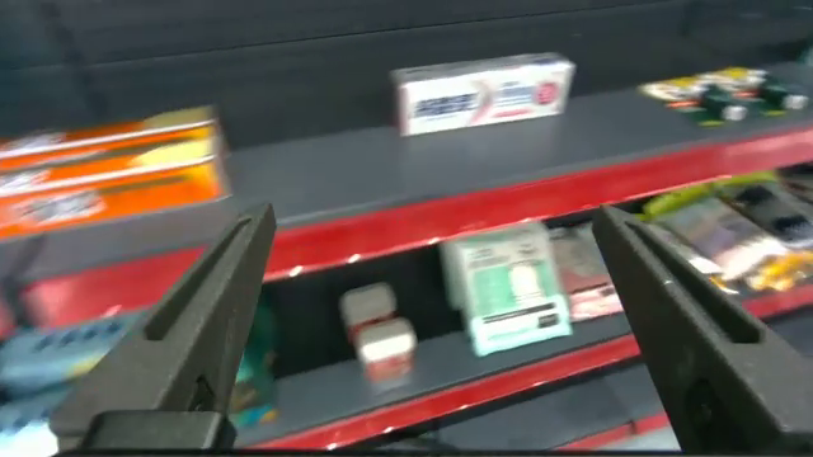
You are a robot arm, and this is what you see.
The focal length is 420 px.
(1) width check, the long white toothpaste box near (x=480, y=93) vs 10 cm: is it wider
Return a boolean.
Solution: False
(2) What size is the long white toothpaste box near (x=480, y=93) along its longest edge? Tell me briefly.
Solution: It comes to about 19.3 cm.
(3) Work out how far the long white toothpaste box near (x=480, y=93) is from the camera's viewpoint. Tell me briefly.
Solution: Roughly 44.3 cm from the viewpoint.
